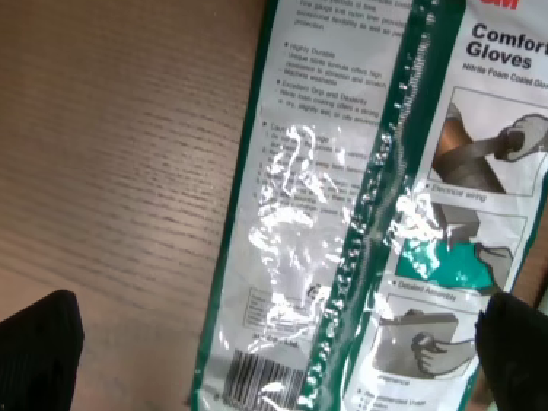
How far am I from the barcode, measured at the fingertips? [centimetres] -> 16 centimeters.
